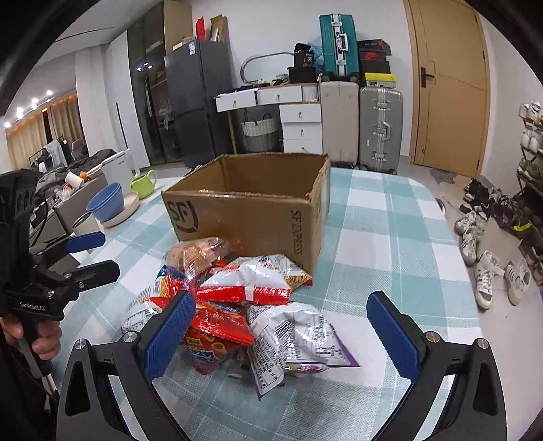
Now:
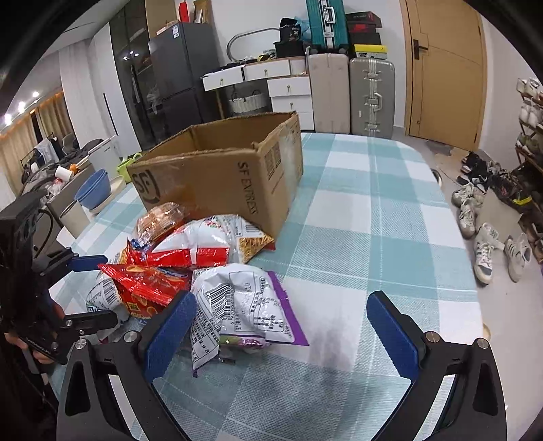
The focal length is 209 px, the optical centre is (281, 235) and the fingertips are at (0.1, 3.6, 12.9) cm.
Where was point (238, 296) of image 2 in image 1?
[298, 330]
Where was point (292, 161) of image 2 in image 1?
[325, 204]
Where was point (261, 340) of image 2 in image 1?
[320, 365]
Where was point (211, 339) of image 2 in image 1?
[279, 368]
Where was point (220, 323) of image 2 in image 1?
[286, 354]
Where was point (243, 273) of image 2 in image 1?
[304, 312]
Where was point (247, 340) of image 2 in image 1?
[306, 366]
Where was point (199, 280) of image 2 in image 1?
[263, 317]
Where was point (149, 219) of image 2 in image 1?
[195, 252]
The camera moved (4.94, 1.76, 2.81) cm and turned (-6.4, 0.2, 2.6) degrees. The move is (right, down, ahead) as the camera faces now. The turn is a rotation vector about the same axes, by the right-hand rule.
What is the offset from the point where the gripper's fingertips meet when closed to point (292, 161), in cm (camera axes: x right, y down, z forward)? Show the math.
Same point in image 1: (325, 204)
Lens distortion: small
Corrected for the turn = (325, 204) rotated by (6.4, -0.2, -2.6) degrees = (323, 178)
Parallax in x = 323 - 292 = 31 px
Pixels from centre = 323 - 281 = 42 px
Depth = (focal length × move right - pixels from centre × move ahead) / parallax = (209 × 4.94 - 42 × 2.81) / 31 = (1032.46 - 118.02) / 31 = 914.44 / 31 = 29.5 cm
Right of the camera ≈ 1.6 cm
Down from the camera ≈ -10.8 cm
Offset = (right, down, depth) - fingertips = (1.6, -10.8, 29.5) - (0.1, 3.6, 12.9) = (1.5, -14.4, 16.6) cm
Between the fingers? no
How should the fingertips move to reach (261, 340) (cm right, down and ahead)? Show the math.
Same point in image 1: (320, 365)
Lens distortion: too large to triangulate
Depth ≈ 12.7 cm
Right of the camera ≈ -1.3 cm
Down from the camera ≈ 7.0 cm
Offset = (right, down, depth) - fingertips = (-1.3, 7.0, 12.7) - (0.1, 3.6, 12.9) = (-1.4, 3.4, -0.2) cm
Between the fingers? no
